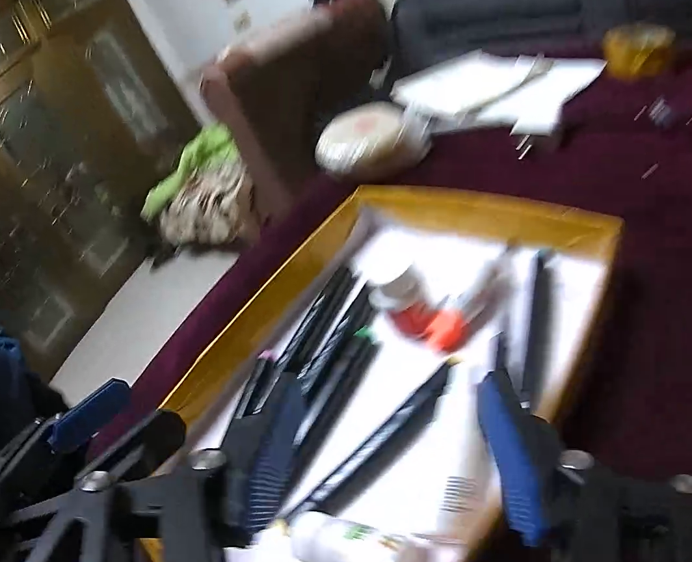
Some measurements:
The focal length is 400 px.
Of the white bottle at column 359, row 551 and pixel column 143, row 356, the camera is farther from pixel column 143, row 356.
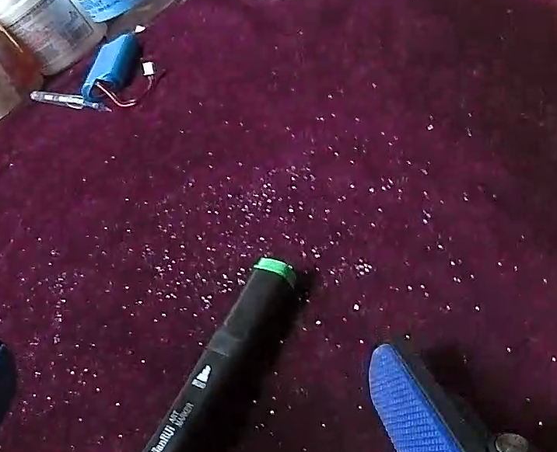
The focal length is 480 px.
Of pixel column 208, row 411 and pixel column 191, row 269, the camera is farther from pixel column 191, row 269.
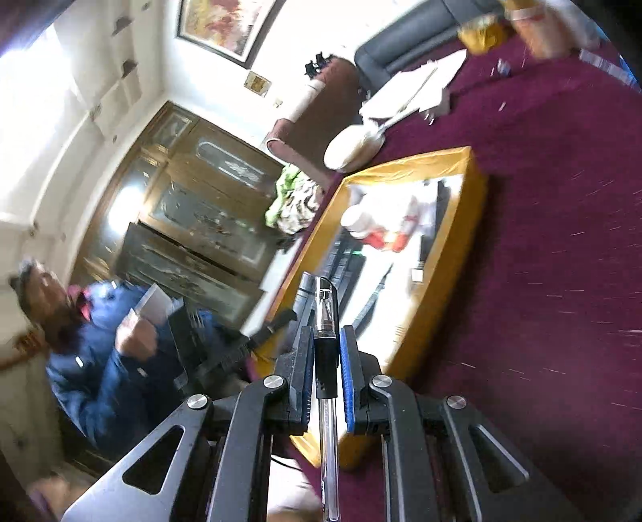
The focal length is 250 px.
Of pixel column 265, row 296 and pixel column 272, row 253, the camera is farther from pixel column 272, row 253.
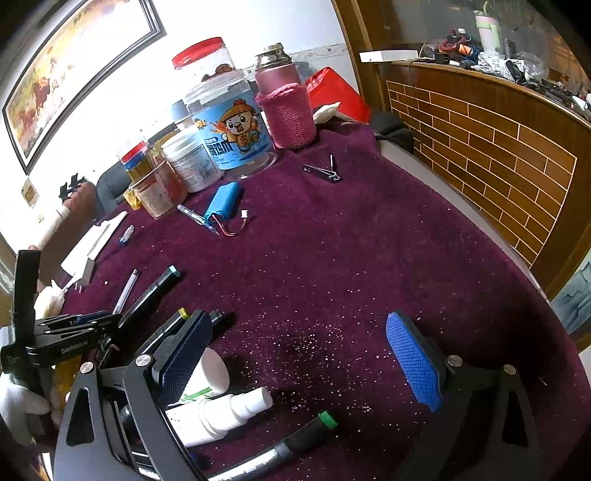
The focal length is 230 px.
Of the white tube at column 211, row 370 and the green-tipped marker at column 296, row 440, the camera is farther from the white tube.
